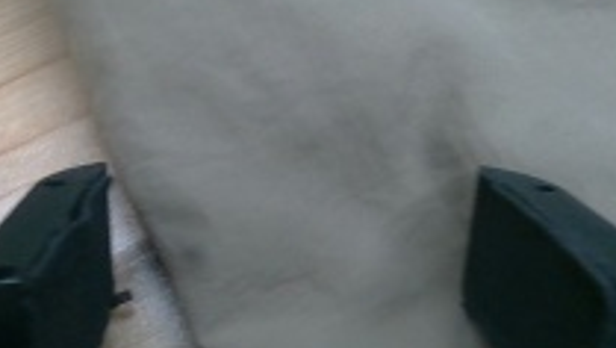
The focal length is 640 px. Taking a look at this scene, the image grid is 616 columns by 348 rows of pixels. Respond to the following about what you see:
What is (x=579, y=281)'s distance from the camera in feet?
0.240

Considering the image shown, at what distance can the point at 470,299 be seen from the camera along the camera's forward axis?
93 mm

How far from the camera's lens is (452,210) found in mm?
100

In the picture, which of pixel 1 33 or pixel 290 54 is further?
pixel 1 33

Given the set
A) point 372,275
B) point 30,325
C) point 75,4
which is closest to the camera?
point 30,325

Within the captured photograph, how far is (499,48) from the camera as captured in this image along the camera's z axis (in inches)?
4.68

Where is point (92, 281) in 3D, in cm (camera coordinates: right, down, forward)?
(-2.8, 1.4, 8.1)

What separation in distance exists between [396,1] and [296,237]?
5.0cm

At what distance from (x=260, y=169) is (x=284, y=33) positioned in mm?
26

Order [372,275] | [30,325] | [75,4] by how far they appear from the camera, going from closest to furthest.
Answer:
[30,325]
[372,275]
[75,4]

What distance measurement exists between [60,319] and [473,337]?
55 mm

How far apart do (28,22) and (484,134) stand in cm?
9.4

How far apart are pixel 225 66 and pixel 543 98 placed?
54 mm

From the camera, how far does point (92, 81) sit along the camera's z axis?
0.109 m

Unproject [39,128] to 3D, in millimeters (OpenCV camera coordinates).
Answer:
(-51, -9, 117)

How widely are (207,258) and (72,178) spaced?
22 mm

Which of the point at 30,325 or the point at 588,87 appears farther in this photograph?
the point at 588,87

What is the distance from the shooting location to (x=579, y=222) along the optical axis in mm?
81

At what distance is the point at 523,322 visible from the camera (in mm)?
82

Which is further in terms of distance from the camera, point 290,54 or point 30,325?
point 290,54

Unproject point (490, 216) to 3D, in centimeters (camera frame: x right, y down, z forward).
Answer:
(2.4, 0.6, 9.0)

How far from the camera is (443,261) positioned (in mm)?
97

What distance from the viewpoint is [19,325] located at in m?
0.062
